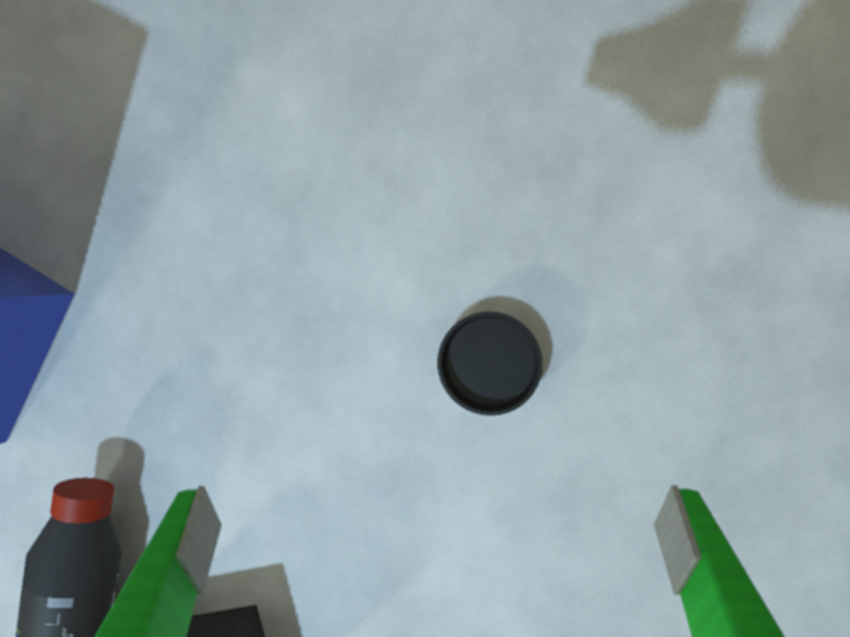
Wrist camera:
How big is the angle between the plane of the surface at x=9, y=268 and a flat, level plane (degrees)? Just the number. 90
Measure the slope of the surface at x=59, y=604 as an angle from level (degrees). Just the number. 26
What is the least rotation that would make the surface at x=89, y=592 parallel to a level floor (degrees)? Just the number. 60
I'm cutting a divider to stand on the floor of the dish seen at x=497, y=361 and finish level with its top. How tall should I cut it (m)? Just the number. 0.008
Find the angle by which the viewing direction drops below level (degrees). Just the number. 79
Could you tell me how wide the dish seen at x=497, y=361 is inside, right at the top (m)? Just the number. 0.049
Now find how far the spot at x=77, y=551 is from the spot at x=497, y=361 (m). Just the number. 0.244
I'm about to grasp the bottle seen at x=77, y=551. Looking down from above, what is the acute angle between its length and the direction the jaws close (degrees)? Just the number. 78
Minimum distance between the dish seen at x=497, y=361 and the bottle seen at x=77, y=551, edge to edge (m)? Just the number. 0.195
